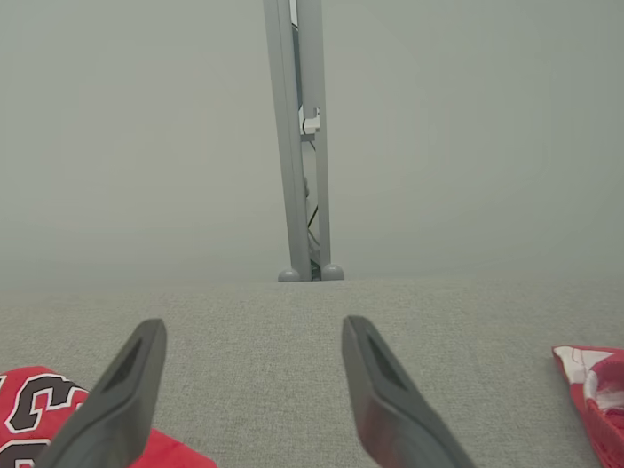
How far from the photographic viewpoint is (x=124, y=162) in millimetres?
710

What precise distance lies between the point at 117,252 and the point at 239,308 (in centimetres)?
44.9

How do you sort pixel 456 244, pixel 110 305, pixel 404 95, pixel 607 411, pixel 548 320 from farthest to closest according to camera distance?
pixel 456 244 > pixel 404 95 > pixel 110 305 > pixel 548 320 > pixel 607 411

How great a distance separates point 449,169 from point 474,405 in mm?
489

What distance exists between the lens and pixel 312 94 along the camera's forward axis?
68.6 cm

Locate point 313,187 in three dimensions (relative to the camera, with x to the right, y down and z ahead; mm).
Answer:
(0, -75, 745)

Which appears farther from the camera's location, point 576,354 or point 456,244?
point 456,244

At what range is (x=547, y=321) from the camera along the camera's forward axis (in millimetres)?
388

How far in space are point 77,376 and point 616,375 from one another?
1.237 ft

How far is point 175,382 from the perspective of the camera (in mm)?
315

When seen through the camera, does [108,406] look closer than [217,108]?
Yes

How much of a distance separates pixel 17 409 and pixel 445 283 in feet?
1.303

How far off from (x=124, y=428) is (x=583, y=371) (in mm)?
310

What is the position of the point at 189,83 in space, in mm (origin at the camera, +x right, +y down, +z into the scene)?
(-185, -226, 670)

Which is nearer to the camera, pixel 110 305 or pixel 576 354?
pixel 576 354

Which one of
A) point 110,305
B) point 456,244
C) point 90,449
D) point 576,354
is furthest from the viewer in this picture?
point 456,244

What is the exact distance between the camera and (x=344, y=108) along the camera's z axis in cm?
69.2

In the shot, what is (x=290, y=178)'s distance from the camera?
72.9 cm

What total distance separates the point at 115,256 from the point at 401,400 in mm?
791

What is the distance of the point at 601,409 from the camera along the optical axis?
26.6 centimetres

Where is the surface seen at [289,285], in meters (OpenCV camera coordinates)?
(-0.025, 0.057, 0.487)

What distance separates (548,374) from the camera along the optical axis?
320 millimetres

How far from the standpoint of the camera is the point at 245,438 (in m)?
0.264
